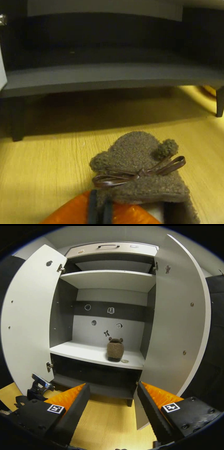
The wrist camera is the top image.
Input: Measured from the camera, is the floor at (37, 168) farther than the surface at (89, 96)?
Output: No
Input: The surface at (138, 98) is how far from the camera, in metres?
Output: ~0.430 metres
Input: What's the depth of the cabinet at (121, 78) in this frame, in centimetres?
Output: ~23.2 centimetres
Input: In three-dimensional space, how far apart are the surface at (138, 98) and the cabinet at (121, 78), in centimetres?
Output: ~20.6 centimetres
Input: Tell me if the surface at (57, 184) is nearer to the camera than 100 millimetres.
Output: No
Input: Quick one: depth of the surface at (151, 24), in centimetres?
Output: ~44.9 centimetres
